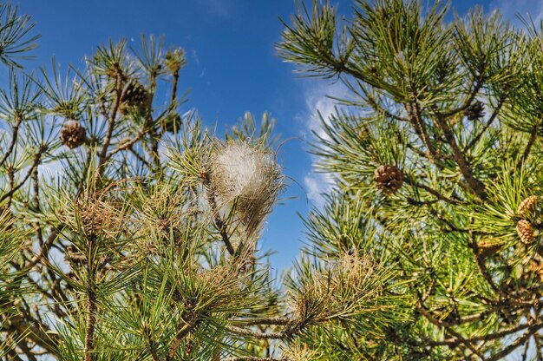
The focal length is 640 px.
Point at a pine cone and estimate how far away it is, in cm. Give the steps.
Position in the image: (134, 97)
Opposite edges: (122, 114), (142, 85)
Size in the image = sqrt((142 - 122)^2 + (114 - 85)^2) = 35 px
Real size ≈ 6.2 cm
Depth = focal length * real size / size in the image = 640 * 6.2 / 35 = 113.4 cm
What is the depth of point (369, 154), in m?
1.095
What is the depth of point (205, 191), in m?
0.784
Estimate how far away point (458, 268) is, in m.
1.142
